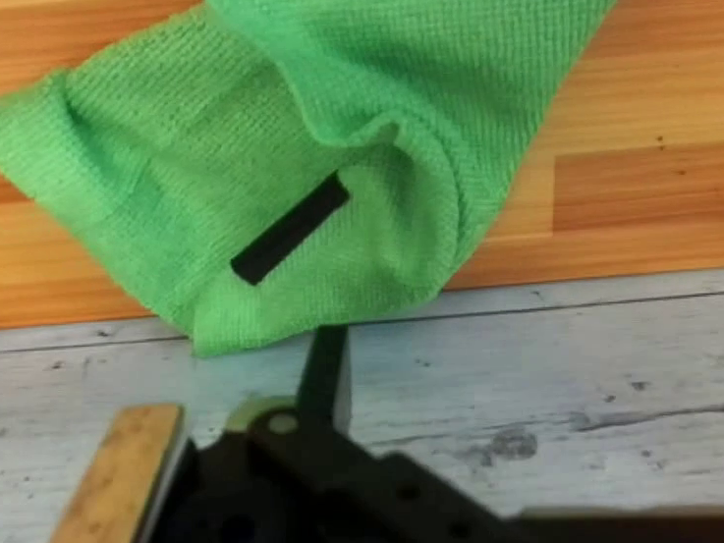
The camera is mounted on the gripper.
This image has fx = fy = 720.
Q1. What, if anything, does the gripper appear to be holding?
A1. Nothing visible

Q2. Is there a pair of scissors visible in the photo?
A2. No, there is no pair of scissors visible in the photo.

Q3. What's the length of the vector from the surface at (x=140, y=445) to the surface at (x=133, y=244)?
A3. It comes to 13.7 centimeters.

Q4. Estimate the true distance between the black strip at (x=289, y=227) and the surface at (x=321, y=344).
A4. Straight line: 8.7 centimeters.

Q5. the black strip at (x=289, y=227) or the surface at (x=321, y=344) nearer to camera
A5. The surface at (x=321, y=344) is nearer the lens.

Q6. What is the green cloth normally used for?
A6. It is normally used for wiping, cleaning or drying surfaces.

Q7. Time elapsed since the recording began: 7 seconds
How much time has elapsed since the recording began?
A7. The time elapsed since the recording began is 7 seconds.

